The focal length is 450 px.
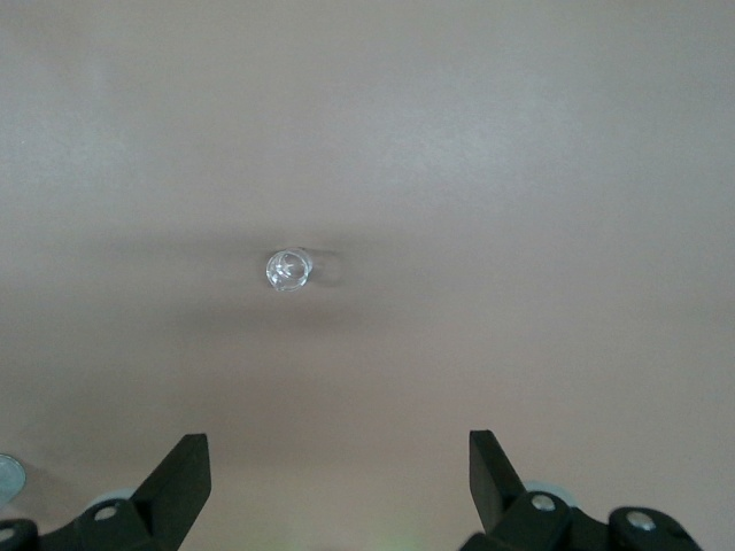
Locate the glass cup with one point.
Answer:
(287, 269)

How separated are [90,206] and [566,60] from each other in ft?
2.121

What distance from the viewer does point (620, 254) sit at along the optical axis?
1.947 ft

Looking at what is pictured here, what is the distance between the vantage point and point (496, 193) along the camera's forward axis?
22.87 inches

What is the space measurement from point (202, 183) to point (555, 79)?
0.470 metres

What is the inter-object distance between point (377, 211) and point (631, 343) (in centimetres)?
40.0

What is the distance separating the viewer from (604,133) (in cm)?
56.4

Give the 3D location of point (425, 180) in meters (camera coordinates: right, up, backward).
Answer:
(0.072, 0.125, -0.579)

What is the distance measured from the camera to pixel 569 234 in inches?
23.22

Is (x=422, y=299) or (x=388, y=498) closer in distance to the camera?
(x=422, y=299)

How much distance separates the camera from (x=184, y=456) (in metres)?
0.139

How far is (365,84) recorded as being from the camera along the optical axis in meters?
0.557

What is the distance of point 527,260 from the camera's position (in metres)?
0.597

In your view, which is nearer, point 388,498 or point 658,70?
point 658,70

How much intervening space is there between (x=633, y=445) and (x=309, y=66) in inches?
27.46

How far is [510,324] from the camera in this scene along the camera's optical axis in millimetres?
615

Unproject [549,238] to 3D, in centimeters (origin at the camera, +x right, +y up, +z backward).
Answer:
(23.9, 5.2, -59.1)

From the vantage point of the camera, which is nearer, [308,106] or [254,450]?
[308,106]
